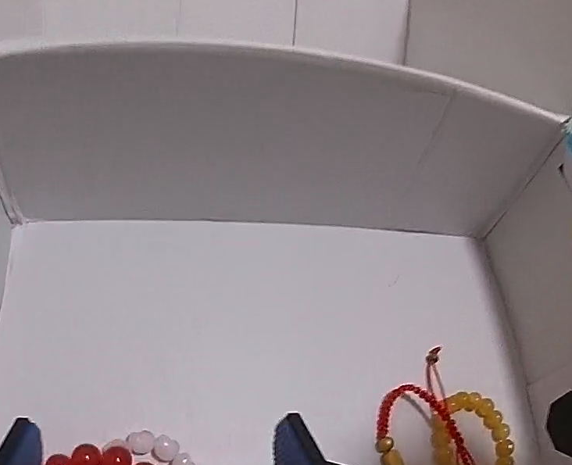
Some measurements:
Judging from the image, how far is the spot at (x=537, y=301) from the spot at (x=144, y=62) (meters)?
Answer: The Euclidean distance from the spot at (x=537, y=301) to the spot at (x=144, y=62) measures 0.268 m.
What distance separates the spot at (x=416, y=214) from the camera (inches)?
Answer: The range from the camera to the spot at (x=416, y=214) is 12.3 in.
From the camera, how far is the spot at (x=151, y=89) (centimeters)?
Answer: Along the camera's viewing axis, the spot at (x=151, y=89) is 20.6 cm out.
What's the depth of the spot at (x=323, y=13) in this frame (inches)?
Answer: From the viewpoint of this photo, the spot at (x=323, y=13) is 16.7 in away.
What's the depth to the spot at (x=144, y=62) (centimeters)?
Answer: The range from the camera to the spot at (x=144, y=62) is 19.4 cm.
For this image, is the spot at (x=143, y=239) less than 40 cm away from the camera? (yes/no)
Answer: Yes.
